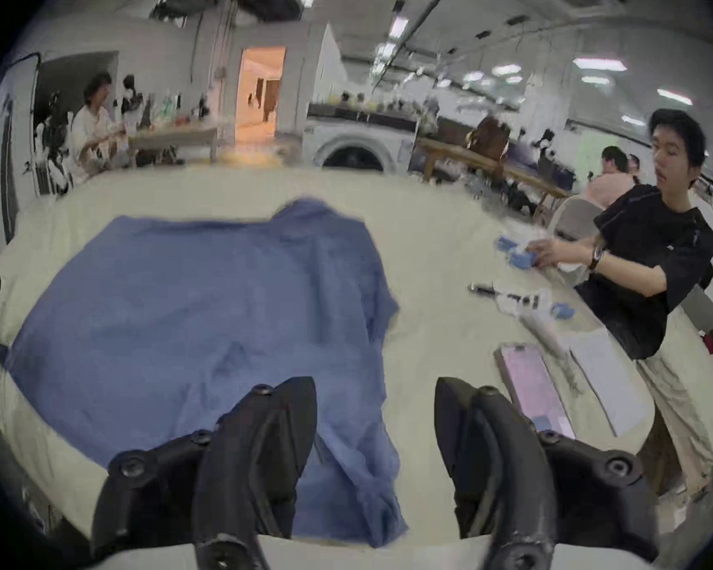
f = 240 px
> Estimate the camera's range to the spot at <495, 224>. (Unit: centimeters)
70.1 cm
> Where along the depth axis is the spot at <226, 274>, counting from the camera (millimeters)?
323 mm
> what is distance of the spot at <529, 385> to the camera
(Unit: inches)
9.4 in
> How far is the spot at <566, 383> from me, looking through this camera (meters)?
0.237 m
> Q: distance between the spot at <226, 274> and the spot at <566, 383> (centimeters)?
51.8 cm
